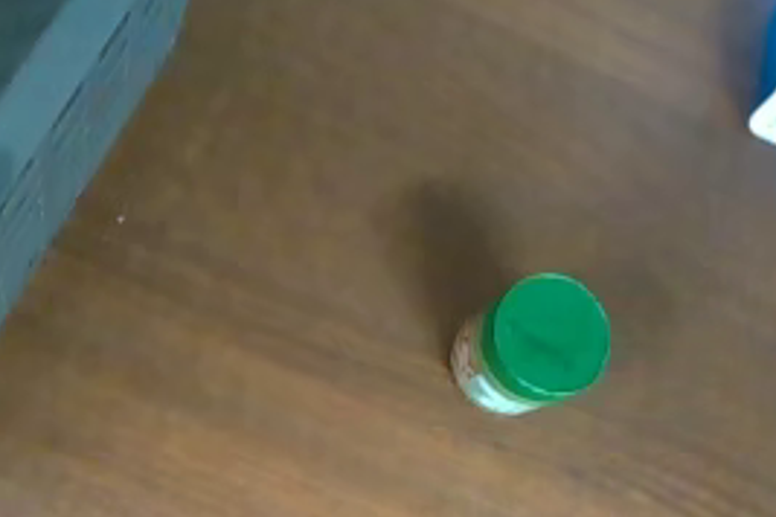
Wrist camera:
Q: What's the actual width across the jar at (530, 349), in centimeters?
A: 6.2 cm.
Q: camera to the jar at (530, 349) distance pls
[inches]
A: 19.3 in.
